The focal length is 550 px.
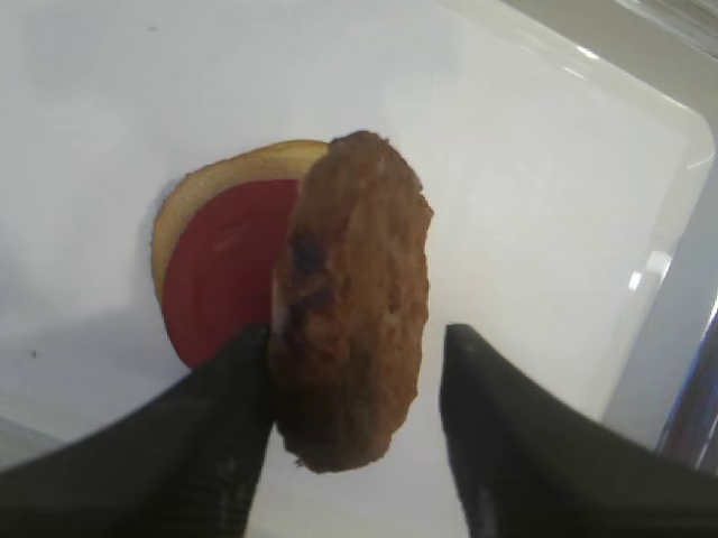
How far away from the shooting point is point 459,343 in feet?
0.348

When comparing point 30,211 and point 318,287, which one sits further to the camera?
point 30,211

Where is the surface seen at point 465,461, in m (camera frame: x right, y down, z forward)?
(0.019, 0.039, 0.103)

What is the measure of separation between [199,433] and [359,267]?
4.6cm

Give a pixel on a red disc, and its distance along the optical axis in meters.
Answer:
[224, 280], 0.183 meters

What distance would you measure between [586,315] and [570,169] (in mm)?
62

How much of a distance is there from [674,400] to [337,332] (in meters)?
0.172

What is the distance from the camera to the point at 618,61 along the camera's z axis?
228 millimetres

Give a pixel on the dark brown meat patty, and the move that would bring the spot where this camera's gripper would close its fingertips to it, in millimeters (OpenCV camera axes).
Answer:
[352, 303], offset (-1, -15, -16)

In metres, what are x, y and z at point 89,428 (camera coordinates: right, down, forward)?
(-0.100, 0.065, 0.202)

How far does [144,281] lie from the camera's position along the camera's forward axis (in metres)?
0.203

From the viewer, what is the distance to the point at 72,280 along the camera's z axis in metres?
0.199

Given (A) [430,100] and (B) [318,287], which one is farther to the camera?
(A) [430,100]

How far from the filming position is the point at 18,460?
198 millimetres

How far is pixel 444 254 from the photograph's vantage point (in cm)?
22.2

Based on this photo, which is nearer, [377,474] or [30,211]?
[30,211]

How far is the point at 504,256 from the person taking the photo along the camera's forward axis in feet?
0.740

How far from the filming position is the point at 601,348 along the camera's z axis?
234 millimetres

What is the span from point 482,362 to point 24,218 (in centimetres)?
17.5
